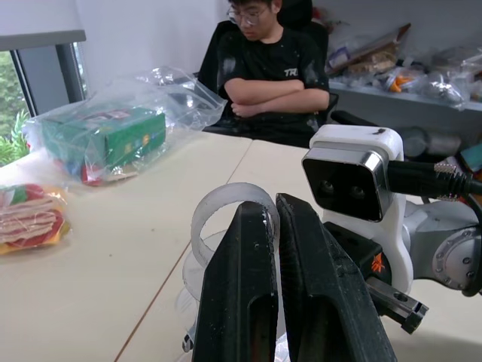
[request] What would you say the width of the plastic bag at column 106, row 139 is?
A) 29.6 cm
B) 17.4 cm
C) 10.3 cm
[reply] B
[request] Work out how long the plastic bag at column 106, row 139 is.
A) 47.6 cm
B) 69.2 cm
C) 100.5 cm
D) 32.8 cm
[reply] D
